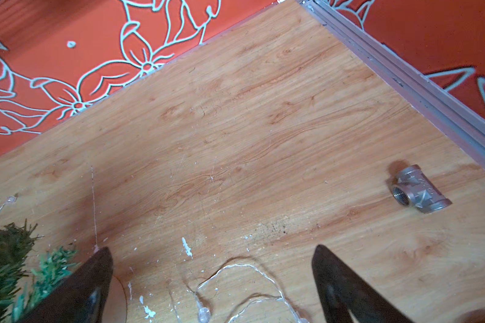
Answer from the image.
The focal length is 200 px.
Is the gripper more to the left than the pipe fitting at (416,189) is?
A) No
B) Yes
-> B) Yes
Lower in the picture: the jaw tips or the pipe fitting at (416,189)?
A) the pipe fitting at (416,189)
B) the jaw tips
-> B) the jaw tips
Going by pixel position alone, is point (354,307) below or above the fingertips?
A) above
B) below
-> B) below
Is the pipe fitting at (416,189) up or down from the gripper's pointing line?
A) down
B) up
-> A) down
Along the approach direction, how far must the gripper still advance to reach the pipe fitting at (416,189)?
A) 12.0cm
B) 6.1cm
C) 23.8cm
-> A) 12.0cm
